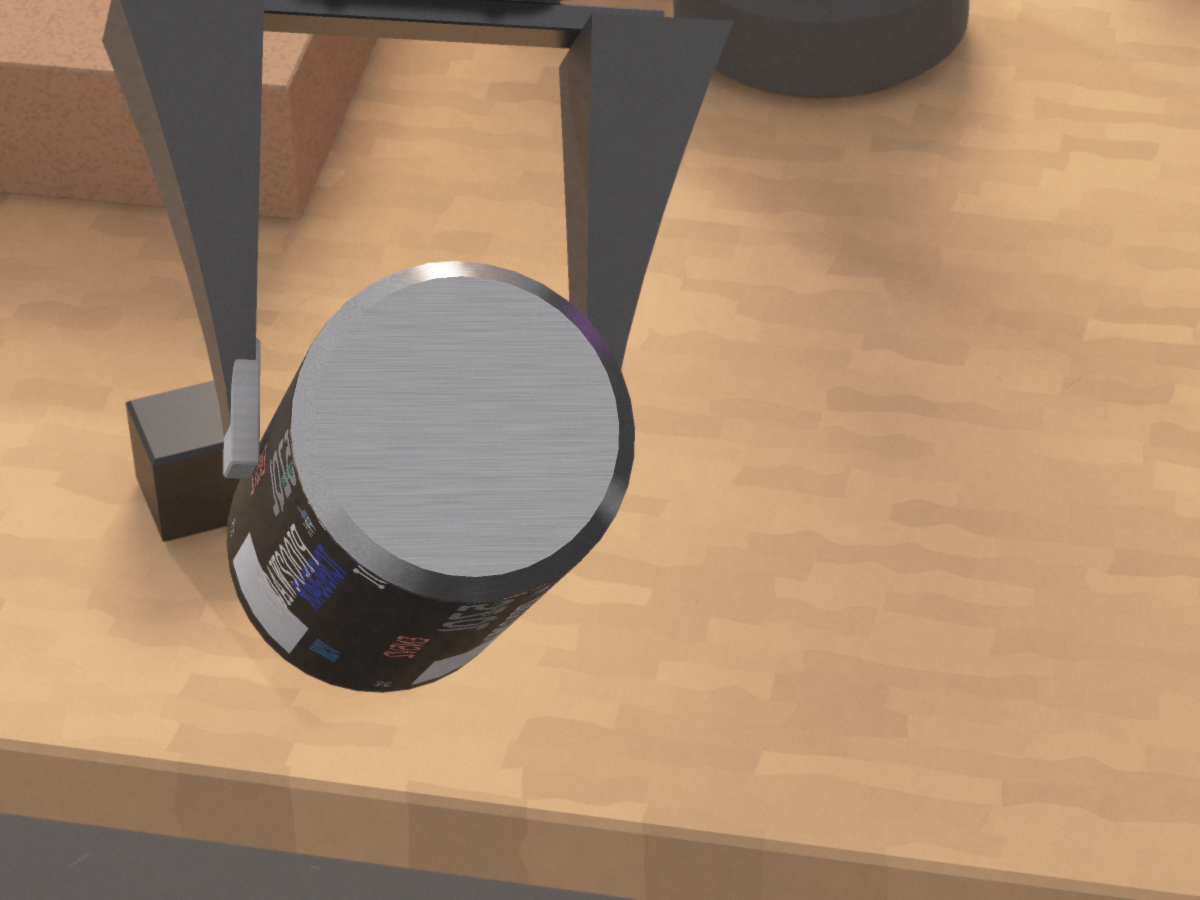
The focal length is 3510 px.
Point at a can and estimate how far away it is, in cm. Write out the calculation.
Position in the image: (429, 475)
Edge pixels: (304, 358), (541, 595)
Size in pixels = sqrt((541 - 304)^2 + (595 - 358)^2) = 335 px
Physical size ≈ 6.3 cm
Depth = focal length * physical size / size in pixels = 3510 * 6.3 / 335 = 66.0 cm
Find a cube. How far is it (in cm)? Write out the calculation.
Position in the image: (181, 459)
Edge pixels: (166, 392), (202, 532)
Size in pixels = sqrt((202 - 166)^2 + (532 - 392)^2) = 145 px
Physical size ≈ 4.0 cm
Depth = focal length * physical size / size in pixels = 3510 * 4.0 / 145 = 96.8 cm
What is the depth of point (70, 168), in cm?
107.3
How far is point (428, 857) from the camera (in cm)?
89.5
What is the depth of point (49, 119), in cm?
106.2
